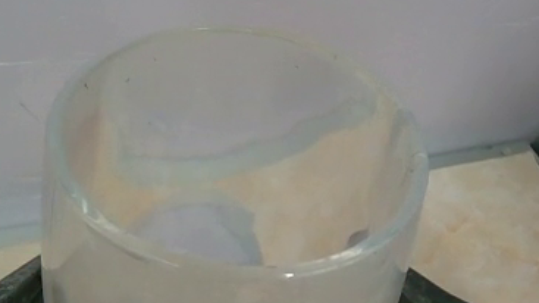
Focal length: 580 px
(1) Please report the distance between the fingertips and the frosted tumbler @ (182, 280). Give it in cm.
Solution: 6.0 cm.
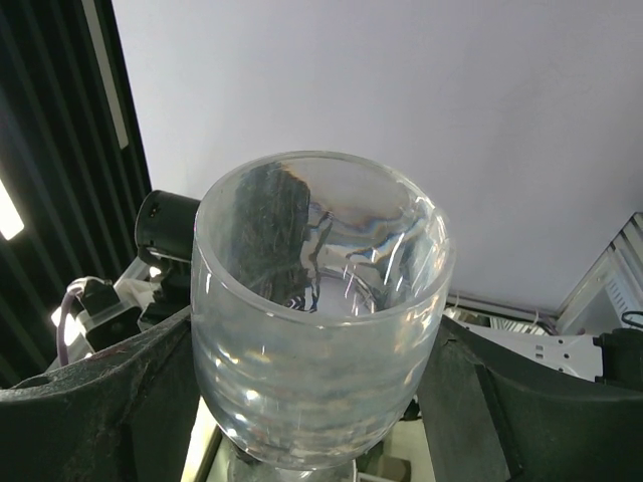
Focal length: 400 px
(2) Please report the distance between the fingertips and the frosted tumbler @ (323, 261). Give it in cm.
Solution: 1.5 cm.
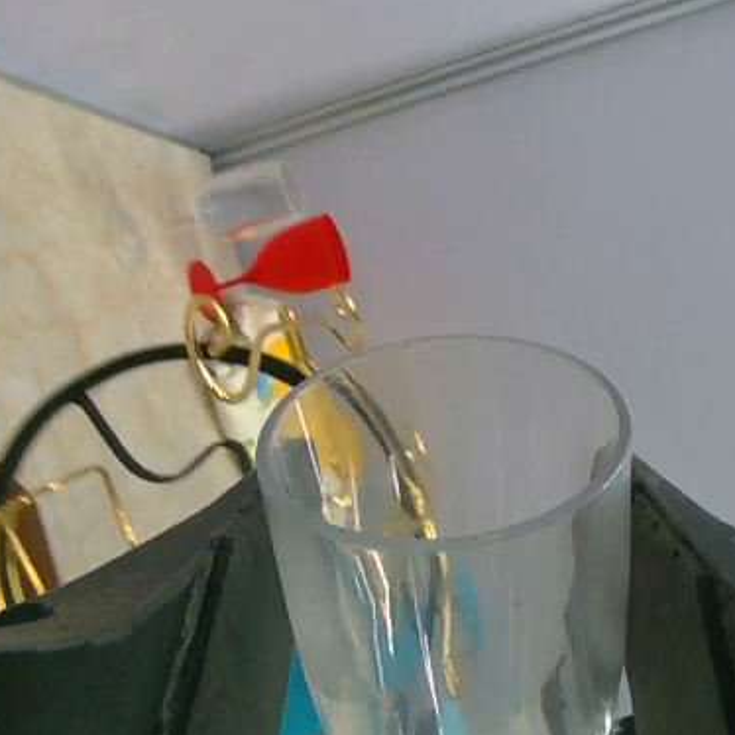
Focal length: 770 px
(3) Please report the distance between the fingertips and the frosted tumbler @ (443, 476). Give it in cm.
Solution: 0.4 cm.
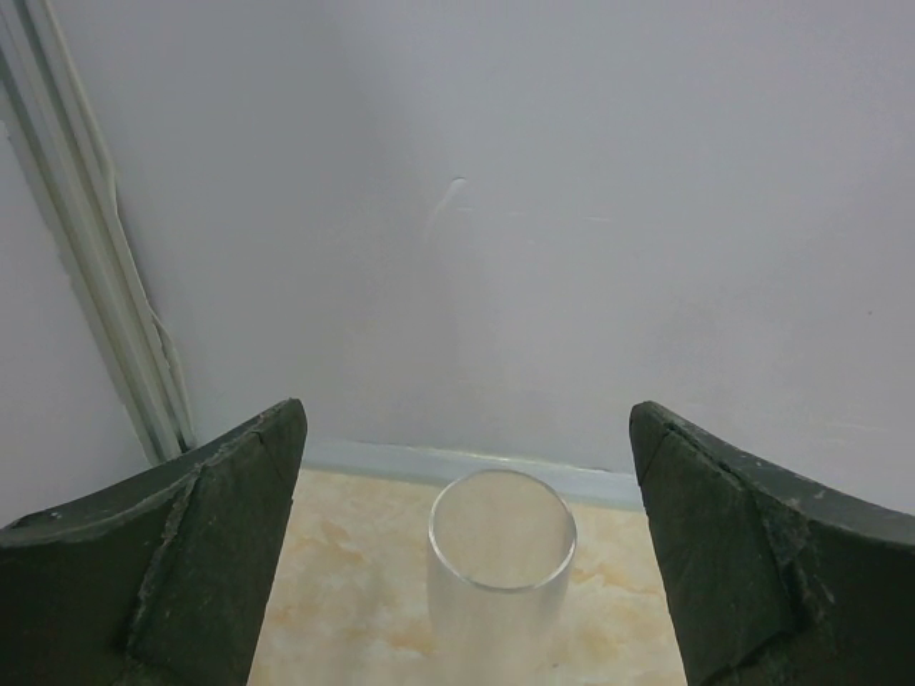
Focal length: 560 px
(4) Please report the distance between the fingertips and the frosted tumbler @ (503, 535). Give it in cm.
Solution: 8.0 cm.
